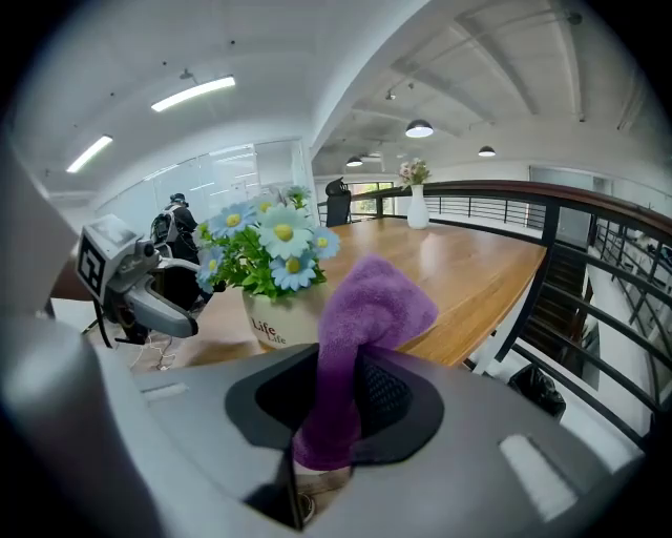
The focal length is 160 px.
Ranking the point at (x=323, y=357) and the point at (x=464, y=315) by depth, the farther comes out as the point at (x=464, y=315).
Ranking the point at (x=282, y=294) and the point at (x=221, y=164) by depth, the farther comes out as the point at (x=221, y=164).
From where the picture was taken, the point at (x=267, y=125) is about two hundred thirty-six centimetres away.
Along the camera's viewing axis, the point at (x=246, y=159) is two hundred forty-six centimetres out.
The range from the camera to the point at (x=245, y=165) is two hundred fifty centimetres.
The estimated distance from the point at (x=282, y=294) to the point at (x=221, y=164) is three hundred sixty-nine centimetres.
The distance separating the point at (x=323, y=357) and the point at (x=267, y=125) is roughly three hundred ninety-one centimetres.
